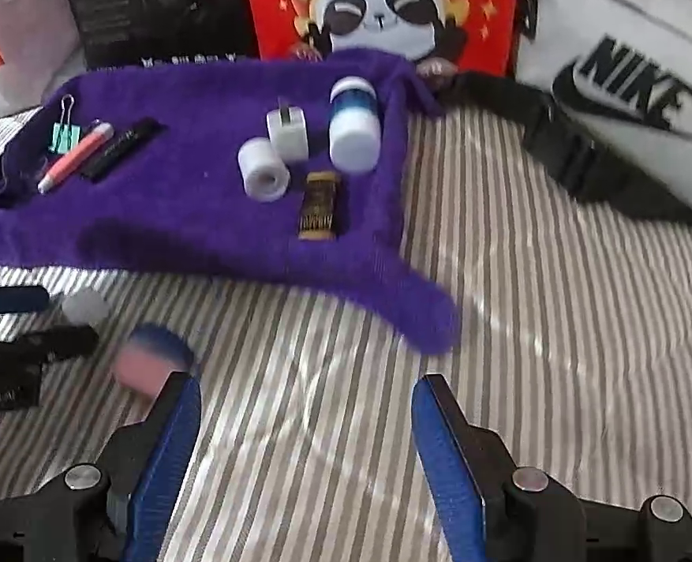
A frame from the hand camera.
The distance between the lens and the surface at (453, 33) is 35.6 cm.
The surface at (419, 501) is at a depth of 19.4 cm.
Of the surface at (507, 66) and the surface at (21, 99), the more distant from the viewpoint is the surface at (21, 99).
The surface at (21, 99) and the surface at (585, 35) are 56.9 cm apart.
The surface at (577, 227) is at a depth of 29.2 cm.
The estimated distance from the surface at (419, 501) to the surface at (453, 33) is 34.5 cm.
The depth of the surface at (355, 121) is 30.7 cm.
